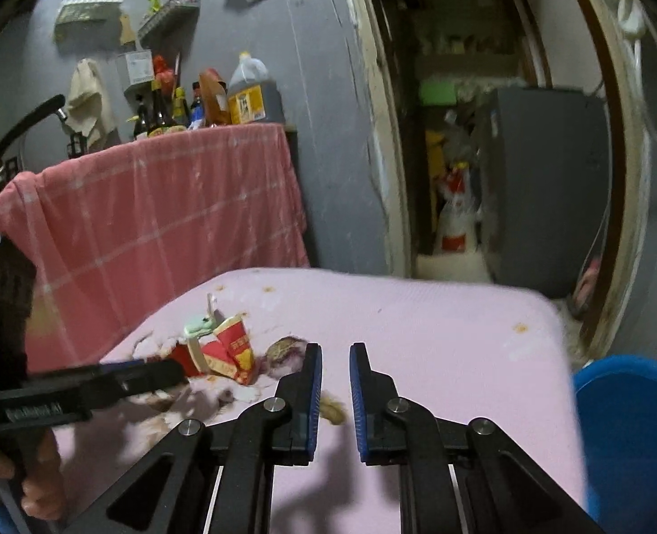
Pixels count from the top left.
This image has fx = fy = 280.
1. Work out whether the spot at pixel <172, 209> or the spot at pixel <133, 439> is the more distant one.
the spot at pixel <172, 209>
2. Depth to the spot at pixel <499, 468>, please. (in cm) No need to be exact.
4 centimetres
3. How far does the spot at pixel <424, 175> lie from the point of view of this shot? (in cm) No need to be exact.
135 centimetres
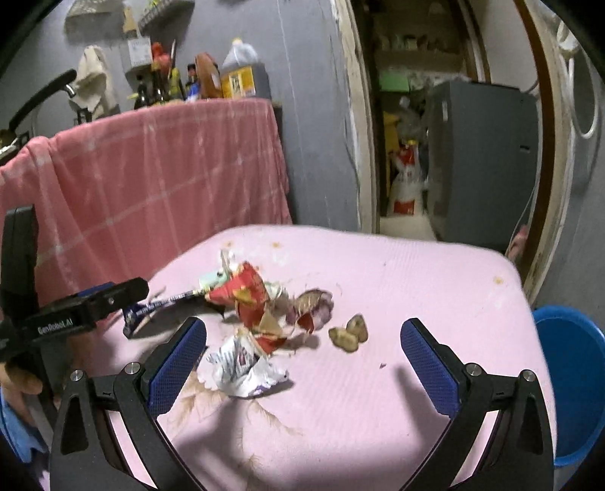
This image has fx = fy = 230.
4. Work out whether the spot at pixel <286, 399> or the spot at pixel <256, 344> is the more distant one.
the spot at pixel <256, 344>
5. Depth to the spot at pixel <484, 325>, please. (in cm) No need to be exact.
14 centimetres
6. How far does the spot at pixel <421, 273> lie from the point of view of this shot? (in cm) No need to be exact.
22 centimetres
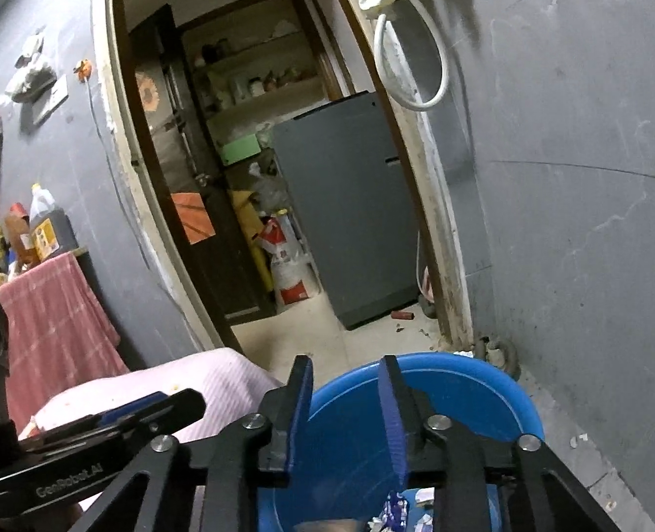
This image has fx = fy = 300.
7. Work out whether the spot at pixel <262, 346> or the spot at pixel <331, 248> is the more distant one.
the spot at pixel <262, 346>
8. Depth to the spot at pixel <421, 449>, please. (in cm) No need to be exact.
7 centimetres
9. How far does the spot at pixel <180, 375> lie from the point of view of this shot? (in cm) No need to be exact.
30 centimetres
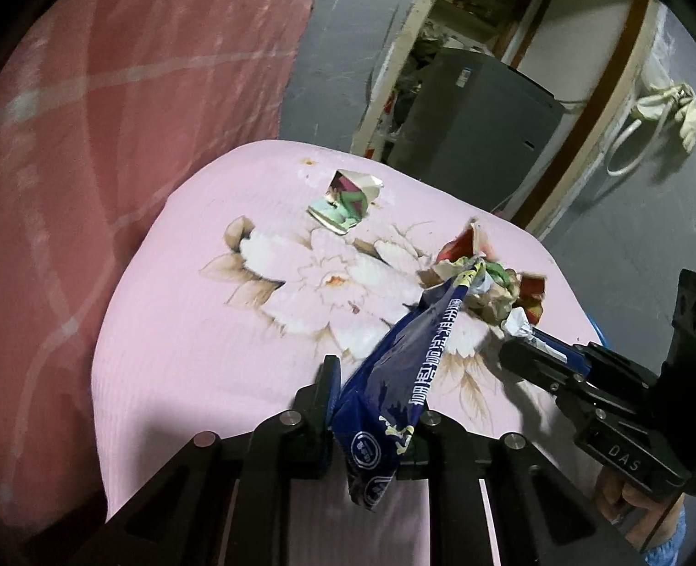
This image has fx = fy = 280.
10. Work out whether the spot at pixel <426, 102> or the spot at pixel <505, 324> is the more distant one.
the spot at pixel <426, 102>
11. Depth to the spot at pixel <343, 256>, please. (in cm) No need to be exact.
18 centimetres
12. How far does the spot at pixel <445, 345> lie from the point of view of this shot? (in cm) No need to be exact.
15 centimetres
